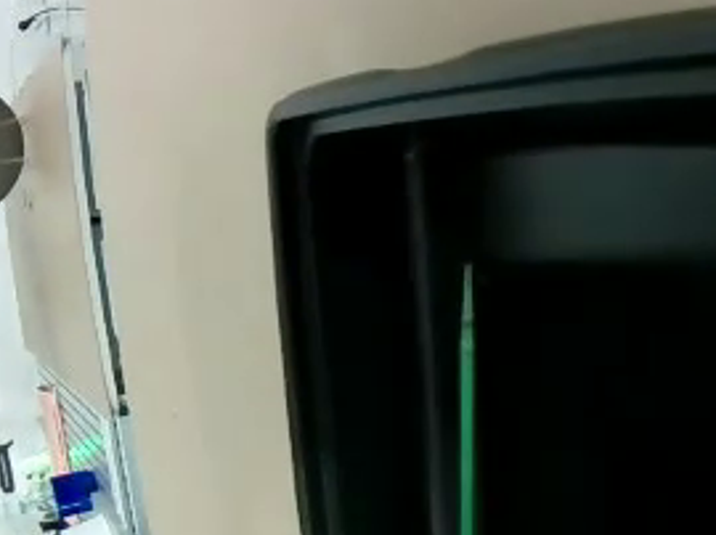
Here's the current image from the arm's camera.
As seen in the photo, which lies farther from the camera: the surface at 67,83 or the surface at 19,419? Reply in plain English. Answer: Comparing the surface at 67,83 with the surface at 19,419, the object at greater depth is the surface at 19,419.
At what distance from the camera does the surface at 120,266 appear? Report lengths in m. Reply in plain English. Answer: The range from the camera to the surface at 120,266 is 0.51 m.
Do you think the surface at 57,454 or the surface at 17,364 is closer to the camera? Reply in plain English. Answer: Of the two, the surface at 57,454 and the surface at 17,364, the one nearest the camera is the surface at 57,454.
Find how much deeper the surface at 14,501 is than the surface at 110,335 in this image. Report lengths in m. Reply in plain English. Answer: How much farther the surface at 14,501 is than the surface at 110,335 from the camera: 0.77 m.
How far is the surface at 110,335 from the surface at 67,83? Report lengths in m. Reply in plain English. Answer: From the surface at 110,335 to the surface at 67,83 it is 0.38 m.
